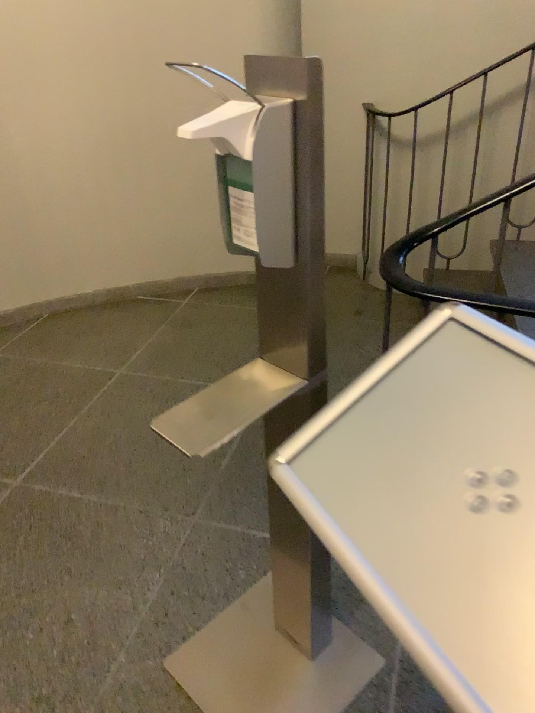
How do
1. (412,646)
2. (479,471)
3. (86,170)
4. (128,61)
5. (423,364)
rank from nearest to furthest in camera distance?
(412,646), (479,471), (423,364), (128,61), (86,170)

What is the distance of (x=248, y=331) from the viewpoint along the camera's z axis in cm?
295

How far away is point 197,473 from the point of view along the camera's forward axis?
6.77ft

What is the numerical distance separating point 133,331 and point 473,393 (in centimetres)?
248

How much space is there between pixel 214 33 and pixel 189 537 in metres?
2.29

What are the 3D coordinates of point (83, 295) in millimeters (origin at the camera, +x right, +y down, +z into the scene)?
(-1004, -294, 3250)

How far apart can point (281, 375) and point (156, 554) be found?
97 centimetres

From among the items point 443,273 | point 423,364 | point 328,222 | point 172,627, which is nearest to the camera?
point 423,364

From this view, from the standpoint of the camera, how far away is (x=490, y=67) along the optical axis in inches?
112

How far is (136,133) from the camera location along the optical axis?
116 inches

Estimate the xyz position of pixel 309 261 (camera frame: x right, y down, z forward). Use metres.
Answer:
(0.07, -0.14, 0.92)

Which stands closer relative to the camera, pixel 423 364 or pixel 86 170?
pixel 423 364

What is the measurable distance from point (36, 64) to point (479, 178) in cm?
223

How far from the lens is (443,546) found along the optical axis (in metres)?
0.57

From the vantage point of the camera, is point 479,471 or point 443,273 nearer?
point 479,471

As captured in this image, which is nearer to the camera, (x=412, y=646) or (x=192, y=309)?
(x=412, y=646)

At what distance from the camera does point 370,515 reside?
63cm

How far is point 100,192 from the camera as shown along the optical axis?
302cm

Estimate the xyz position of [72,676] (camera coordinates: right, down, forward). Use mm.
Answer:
(-478, 809, 1458)

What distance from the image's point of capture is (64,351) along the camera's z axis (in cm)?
284

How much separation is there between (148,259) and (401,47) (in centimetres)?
169

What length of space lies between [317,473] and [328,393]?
1110 mm

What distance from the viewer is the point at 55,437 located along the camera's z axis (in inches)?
89.9
